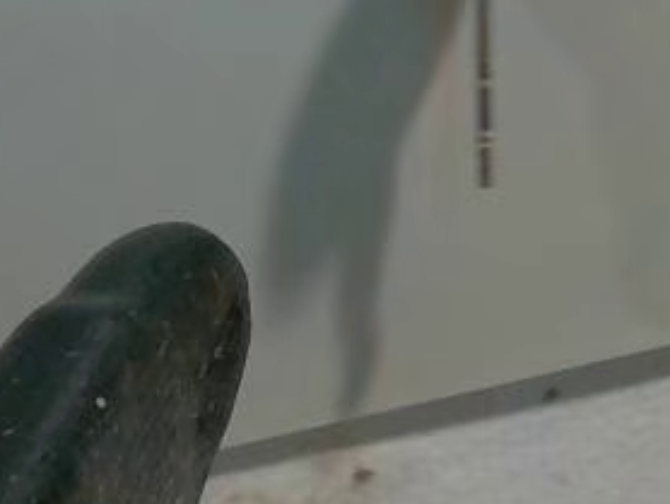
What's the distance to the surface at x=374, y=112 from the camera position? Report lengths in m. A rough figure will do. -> Roughly 0.20 m.
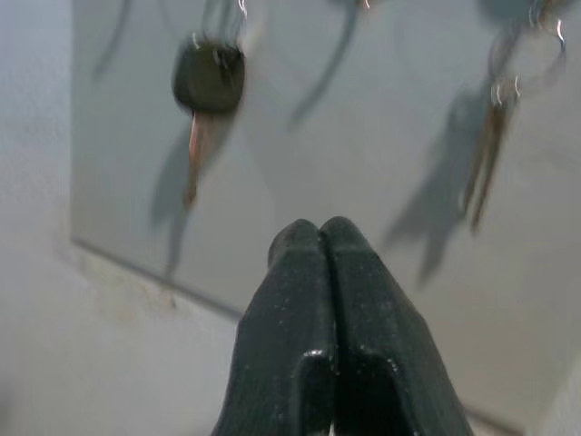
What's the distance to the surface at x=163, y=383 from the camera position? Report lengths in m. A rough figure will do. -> Roughly 0.25 m.
